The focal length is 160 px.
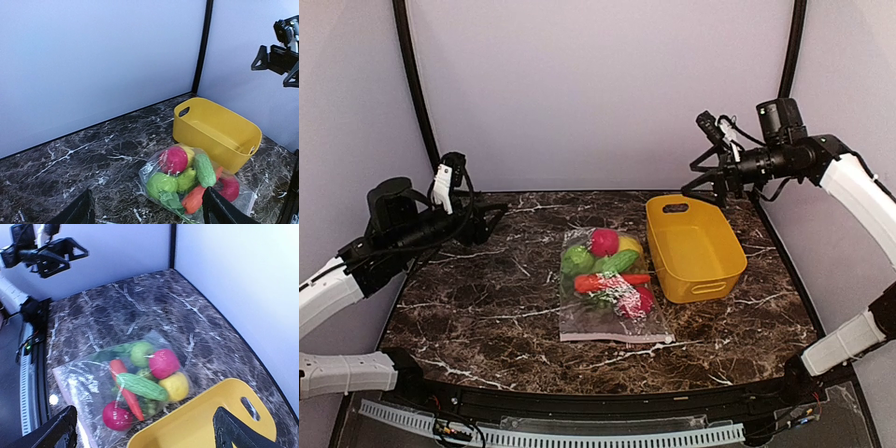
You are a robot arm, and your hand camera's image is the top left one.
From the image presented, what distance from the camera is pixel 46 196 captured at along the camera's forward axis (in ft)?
1.134

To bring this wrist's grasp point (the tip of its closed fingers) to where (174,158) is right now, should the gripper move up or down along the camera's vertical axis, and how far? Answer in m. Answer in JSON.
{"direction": "down", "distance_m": 0.058}

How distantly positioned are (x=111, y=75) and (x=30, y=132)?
38.4cm

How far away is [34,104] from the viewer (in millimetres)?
456

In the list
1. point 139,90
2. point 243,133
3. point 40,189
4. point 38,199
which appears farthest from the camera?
point 139,90

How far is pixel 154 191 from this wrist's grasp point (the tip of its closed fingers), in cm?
27.0

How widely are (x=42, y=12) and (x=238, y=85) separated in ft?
3.023

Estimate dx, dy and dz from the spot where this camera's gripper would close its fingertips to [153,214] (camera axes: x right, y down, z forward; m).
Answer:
(0.017, 0.203, 0.255)

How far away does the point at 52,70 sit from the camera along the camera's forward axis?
1.479ft

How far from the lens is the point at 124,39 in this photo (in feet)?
1.847

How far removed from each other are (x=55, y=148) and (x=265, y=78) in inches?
38.06

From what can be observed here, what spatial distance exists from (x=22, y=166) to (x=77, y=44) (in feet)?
1.482

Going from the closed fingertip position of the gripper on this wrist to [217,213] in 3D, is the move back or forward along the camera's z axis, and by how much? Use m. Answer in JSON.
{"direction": "back", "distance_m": 0.024}

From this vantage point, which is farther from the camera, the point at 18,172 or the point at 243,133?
the point at 243,133

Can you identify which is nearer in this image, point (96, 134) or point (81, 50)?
point (81, 50)

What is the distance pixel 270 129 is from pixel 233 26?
577mm

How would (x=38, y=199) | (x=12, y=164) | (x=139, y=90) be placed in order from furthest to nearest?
(x=139, y=90)
(x=12, y=164)
(x=38, y=199)

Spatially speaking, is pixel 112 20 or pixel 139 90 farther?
pixel 139 90

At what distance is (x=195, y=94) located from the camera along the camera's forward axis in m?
1.008

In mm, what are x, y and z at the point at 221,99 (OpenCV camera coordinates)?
(450, -75, 876)

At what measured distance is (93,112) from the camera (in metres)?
0.628

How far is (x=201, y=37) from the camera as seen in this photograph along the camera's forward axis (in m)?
0.824

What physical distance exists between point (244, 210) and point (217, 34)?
0.845 meters

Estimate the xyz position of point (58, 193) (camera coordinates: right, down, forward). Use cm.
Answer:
(-24.3, 22.6, 36.1)

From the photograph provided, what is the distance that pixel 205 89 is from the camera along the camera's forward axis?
0.949 m

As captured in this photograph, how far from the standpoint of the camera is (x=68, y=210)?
64 mm

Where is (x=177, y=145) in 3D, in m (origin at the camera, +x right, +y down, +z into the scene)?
(0.090, 0.091, 0.436)
